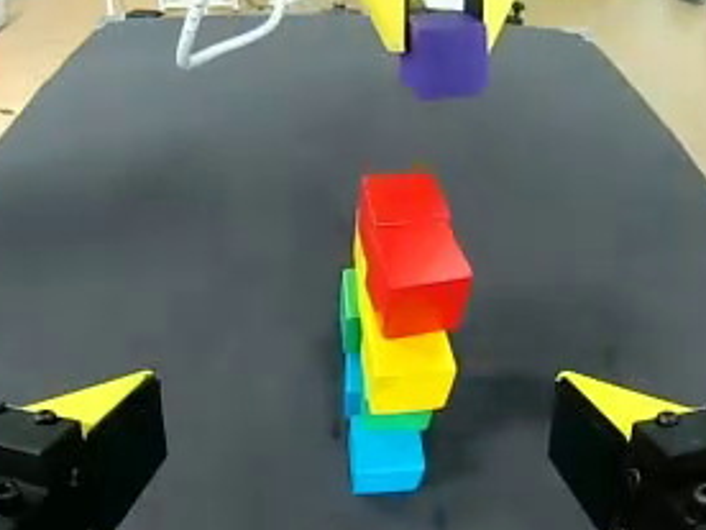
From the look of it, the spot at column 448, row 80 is 8.1 inches from the camera.
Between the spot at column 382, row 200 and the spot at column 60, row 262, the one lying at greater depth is the spot at column 60, row 262.
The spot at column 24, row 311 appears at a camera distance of 11.9 inches.
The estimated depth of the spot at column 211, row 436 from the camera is 10.2 inches.
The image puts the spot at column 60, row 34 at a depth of 95.9 inches.
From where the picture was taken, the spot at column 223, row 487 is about 9.5 inches away.
